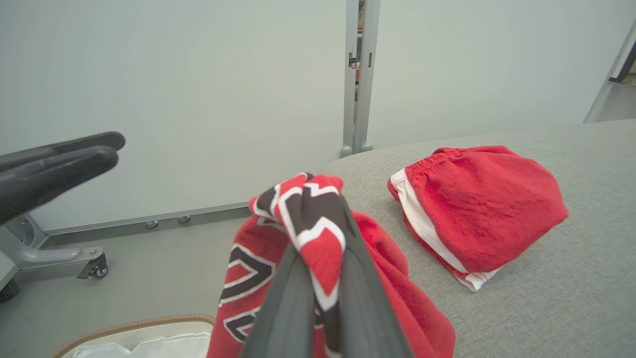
farther target (point (204,271), point (168,20))	point (204,271)
farther target (point (507,179), point (148,171))	point (148,171)
farther target (point (91,197), point (57,110))	point (91,197)
direct distance point (507,179)–point (168,20)	0.673 m
